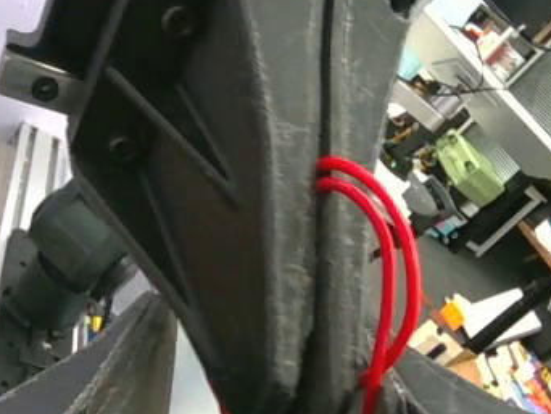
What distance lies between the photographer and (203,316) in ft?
0.340

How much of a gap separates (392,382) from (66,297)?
468mm

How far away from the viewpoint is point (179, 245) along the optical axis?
116mm

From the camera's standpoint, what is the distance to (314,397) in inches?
3.75

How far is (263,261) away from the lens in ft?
0.303

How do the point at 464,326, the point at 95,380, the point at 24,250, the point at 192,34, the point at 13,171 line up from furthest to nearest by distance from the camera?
the point at 464,326, the point at 13,171, the point at 24,250, the point at 192,34, the point at 95,380

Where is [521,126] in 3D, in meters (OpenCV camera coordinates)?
(0.379, -0.124, 0.983)

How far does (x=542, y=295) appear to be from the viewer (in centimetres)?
324.5

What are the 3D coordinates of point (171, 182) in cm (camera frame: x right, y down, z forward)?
(-2.0, -0.5, 12.2)

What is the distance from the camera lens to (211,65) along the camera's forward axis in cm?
11.9

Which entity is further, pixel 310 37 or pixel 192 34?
pixel 192 34

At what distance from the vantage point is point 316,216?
9.8cm

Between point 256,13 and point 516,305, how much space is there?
3.479m

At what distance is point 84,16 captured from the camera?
5.50 inches

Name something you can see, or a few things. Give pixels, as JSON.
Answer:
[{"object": "red cable", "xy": [389, 271]}]

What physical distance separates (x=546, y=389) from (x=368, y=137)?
115.72 inches

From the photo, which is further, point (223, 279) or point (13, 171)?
point (13, 171)

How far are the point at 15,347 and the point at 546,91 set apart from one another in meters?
5.234
